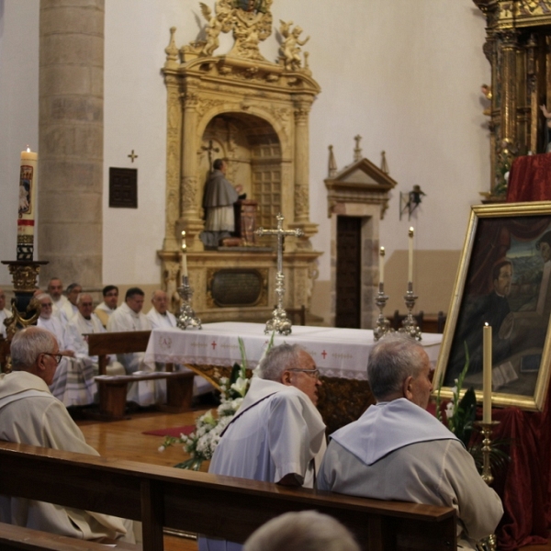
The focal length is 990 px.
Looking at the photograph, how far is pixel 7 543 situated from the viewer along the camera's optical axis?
3.39 meters

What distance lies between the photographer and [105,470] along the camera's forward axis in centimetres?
340

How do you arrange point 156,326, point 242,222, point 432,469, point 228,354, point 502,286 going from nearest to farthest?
point 432,469
point 502,286
point 228,354
point 156,326
point 242,222

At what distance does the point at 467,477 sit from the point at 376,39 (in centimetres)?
1485

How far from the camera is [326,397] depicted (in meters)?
7.63

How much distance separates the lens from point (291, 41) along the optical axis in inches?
610

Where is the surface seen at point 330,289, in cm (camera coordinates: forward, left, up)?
(1659, -92, -24)

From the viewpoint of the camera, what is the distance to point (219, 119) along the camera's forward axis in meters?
15.6

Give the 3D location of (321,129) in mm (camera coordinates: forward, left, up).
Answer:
(16297, -766, 2420)

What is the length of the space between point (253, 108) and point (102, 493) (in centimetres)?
1228

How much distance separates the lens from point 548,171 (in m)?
6.18

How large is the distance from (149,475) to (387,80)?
14784 mm

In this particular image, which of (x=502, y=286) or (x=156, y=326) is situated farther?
(x=156, y=326)

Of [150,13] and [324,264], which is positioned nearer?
[150,13]

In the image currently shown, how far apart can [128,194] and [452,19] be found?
7.47 m

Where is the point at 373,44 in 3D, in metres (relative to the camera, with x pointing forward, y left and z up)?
(17.06, -1.69, 3.99)

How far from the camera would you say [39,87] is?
13008 mm

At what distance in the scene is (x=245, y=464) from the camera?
3604 millimetres

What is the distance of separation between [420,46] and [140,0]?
6026 mm

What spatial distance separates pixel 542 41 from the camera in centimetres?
771

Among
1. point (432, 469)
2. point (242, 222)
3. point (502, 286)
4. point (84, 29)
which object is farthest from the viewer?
point (242, 222)

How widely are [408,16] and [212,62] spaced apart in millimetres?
4782

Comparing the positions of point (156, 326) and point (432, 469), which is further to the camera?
point (156, 326)
